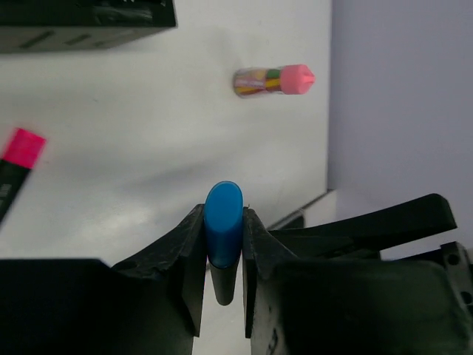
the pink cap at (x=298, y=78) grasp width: 5.0 centimeters
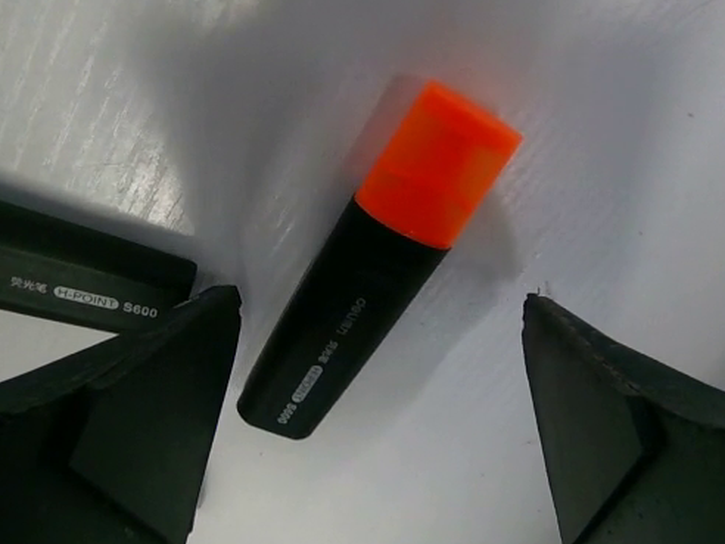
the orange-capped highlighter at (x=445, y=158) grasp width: 2.5 centimeters
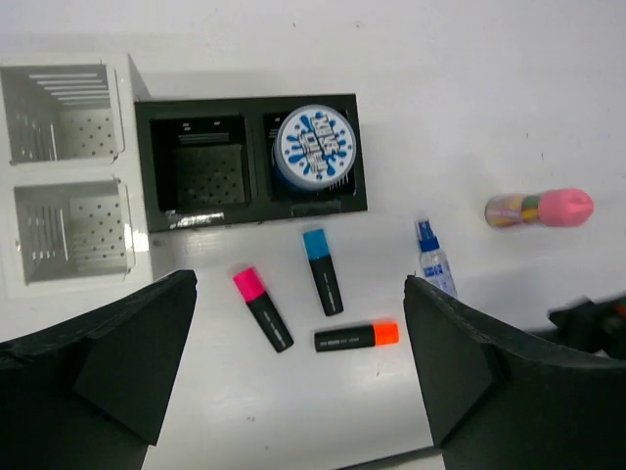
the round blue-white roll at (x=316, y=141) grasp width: 6.5 centimeters
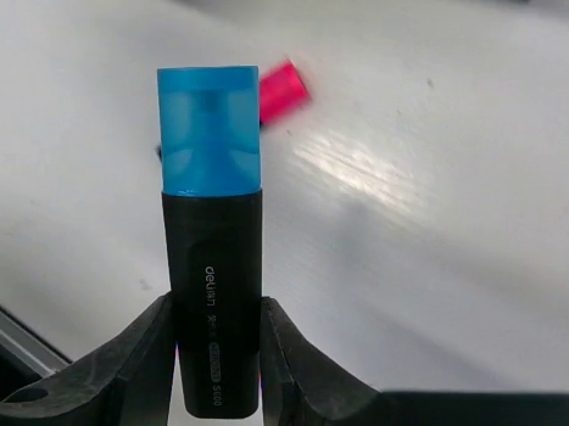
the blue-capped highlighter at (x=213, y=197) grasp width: 2.6 centimeters
